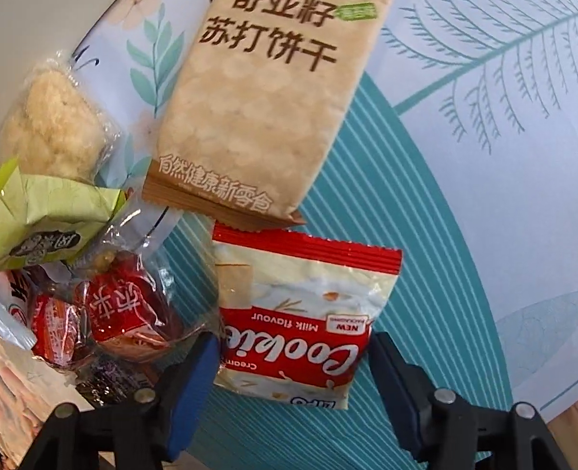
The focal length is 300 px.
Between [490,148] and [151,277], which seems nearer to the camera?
[490,148]

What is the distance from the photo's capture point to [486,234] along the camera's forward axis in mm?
96

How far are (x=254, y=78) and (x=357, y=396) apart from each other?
0.473 feet

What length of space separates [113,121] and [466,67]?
0.137 meters

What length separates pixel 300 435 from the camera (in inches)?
5.70

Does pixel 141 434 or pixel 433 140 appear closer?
pixel 141 434

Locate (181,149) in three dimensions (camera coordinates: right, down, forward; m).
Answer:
(-0.036, -0.029, 0.091)

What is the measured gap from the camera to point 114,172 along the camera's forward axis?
10.9 centimetres

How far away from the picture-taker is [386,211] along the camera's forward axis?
0.329 ft

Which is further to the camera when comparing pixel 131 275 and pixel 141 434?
pixel 131 275

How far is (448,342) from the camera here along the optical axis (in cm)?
11.3

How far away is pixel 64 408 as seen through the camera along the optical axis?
0.190ft

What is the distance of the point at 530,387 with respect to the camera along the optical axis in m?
0.114

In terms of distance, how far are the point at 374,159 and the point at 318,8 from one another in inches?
2.13

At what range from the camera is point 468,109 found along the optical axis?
8.4cm

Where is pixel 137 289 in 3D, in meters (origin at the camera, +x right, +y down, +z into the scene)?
(-0.058, 0.020, 0.101)

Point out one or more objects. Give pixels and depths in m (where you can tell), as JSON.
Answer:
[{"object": "clear-wrapped rice cake", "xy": [52, 135]}, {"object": "green packet", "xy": [42, 222], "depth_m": 0.071}, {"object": "beige cracker pack", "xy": [274, 87], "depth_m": 0.080}, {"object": "red-and-white cookie packet", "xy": [308, 309], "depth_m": 0.102}, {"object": "bare patterned tablecloth", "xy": [534, 145], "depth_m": 0.082}]
